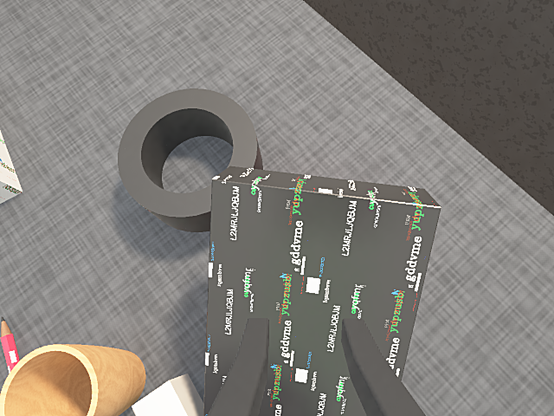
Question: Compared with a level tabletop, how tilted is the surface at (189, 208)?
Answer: 0 degrees

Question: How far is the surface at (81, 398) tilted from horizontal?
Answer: 84 degrees

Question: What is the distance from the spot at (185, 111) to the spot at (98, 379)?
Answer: 0.210 m

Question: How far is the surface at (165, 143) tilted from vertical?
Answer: 0 degrees

